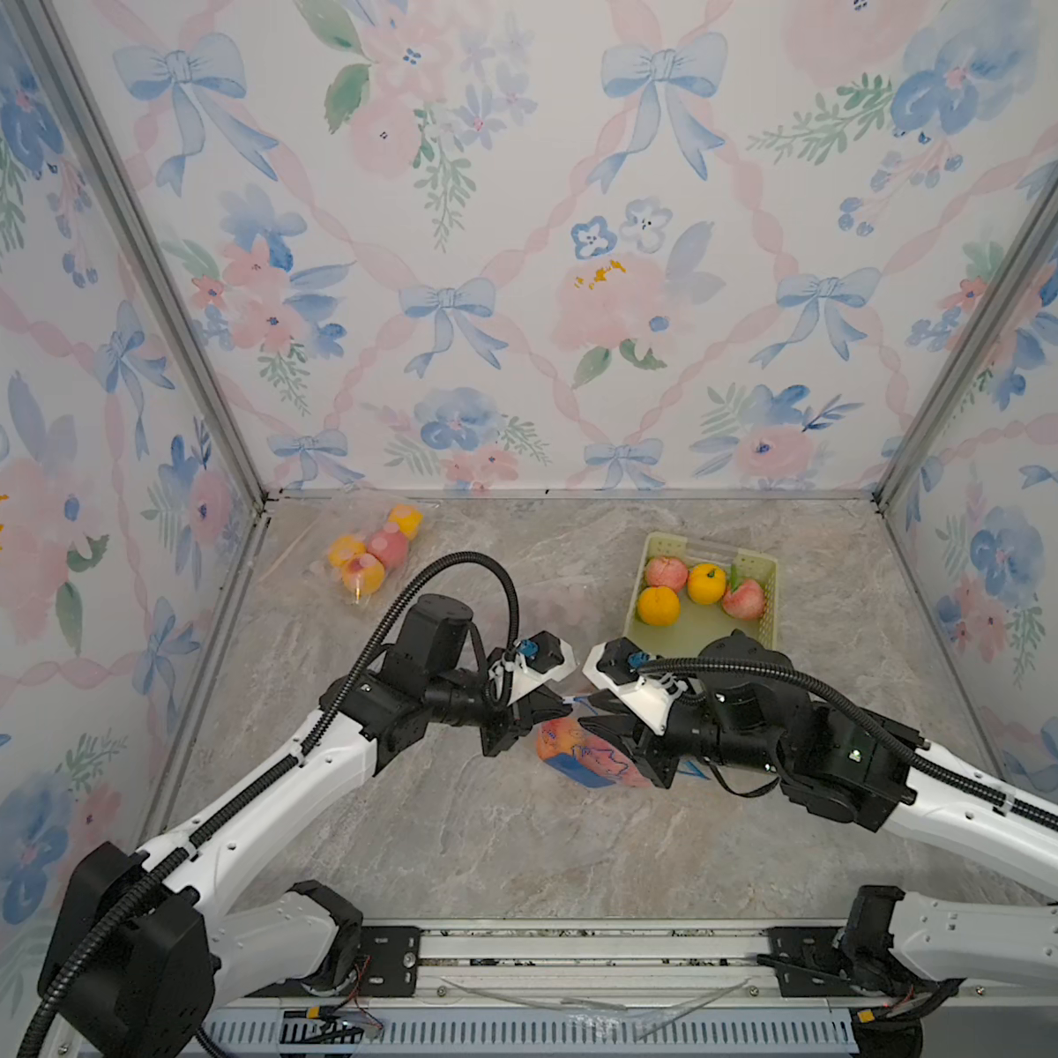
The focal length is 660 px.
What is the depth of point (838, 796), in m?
0.483
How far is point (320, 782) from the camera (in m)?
0.507
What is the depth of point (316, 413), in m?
1.127
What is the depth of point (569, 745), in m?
0.791
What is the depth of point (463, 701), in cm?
66.2
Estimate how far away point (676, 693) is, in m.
0.572
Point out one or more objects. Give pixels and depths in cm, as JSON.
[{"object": "pink peach right of basket", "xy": [746, 602], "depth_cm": 100.7}, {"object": "yellow peach with leaf", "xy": [706, 584], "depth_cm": 104.0}]
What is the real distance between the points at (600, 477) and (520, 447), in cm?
16.5
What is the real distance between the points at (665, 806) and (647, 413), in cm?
63.4
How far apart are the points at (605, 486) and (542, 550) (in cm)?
20.5
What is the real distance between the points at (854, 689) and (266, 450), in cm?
105.3
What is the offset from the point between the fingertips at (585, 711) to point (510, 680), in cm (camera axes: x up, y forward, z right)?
4.0, -4.0, -7.7
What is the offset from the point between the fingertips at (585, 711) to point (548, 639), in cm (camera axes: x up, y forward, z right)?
7.9, -3.7, -3.9
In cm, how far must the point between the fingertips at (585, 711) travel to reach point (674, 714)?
11.6
